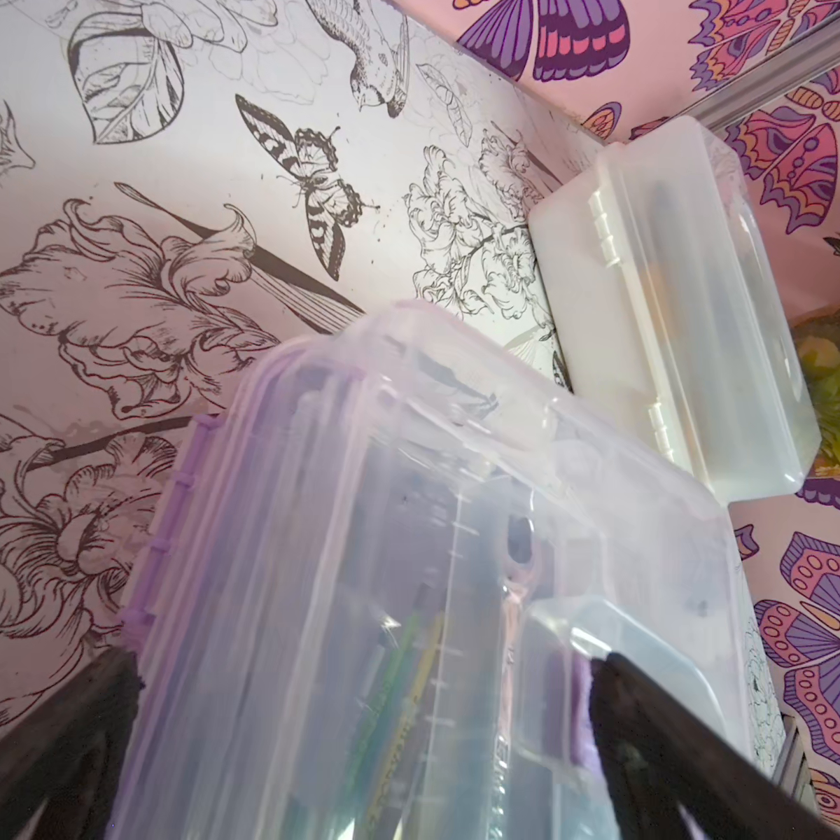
I need to point straight at the lid at (649, 246). How much left/right, how much up/down? Answer in a sentence.
Depth aside, aligning with the lid at (649, 246) needs a move of 20.5 cm right and 3.4 cm up.
how far do the fingers have to go forward to get to the lid at (649, 246)
Answer in a sentence.
The fingertips would draw even with the lid at (649, 246) after a forward move of 29.3 cm.
